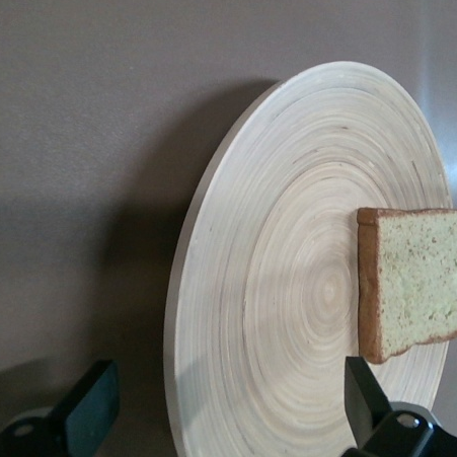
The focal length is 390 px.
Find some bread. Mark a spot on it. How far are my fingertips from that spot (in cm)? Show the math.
Where the fingertips would meet: pixel (232, 366), depth ≈ 16.4 cm
Bread: pixel (422, 258), depth ≈ 31.1 cm
Ahead = object depth − fingertip depth = 31.1 − 16.4 = 14.7 cm
Right of the fingertips ≈ 14.1 cm
Down from the fingertips ≈ -3.0 cm
Total distance = √(ahead² + right² + down²) = √(14.7² + 14.1² + (-3.0)²) = 20.6 cm
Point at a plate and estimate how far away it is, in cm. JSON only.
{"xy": [336, 142], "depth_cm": 26.3}
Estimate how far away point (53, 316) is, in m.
0.158
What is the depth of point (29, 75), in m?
0.150
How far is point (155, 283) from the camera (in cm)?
19.2
